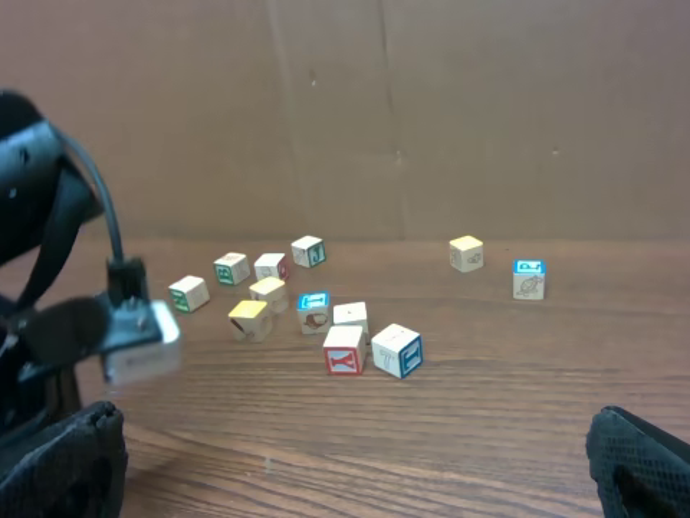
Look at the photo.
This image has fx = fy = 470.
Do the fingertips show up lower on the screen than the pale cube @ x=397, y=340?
Yes.
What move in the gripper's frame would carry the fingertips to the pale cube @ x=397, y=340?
2.4 cm right, 15.4 cm down, 25.5 cm forward.
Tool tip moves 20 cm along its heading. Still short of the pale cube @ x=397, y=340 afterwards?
Yes.
